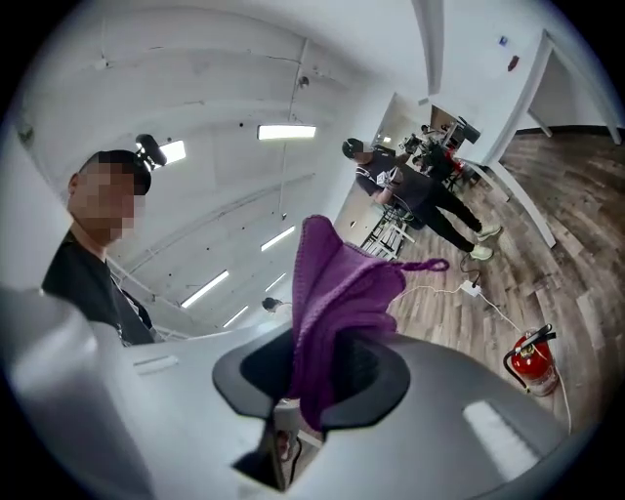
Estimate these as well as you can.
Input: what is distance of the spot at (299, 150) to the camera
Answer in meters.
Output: Approximately 3.00 m.
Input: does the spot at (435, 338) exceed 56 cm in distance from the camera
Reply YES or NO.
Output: YES
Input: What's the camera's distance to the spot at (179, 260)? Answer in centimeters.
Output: Estimated at 235 cm.
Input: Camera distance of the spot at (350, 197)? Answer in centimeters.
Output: Looks like 412 cm.
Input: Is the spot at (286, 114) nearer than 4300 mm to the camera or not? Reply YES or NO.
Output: YES
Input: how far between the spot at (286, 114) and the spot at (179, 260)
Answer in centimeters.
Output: 344 cm or so.
